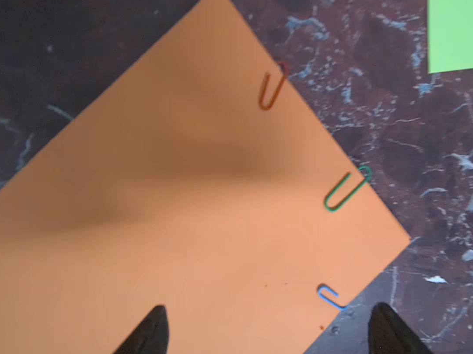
shift to point the gripper at the orange sheet located at 123,228: 6.2 cm left, 0.4 cm up.
end effector to the orange sheet located at 123,228 axial: 3.4 cm.
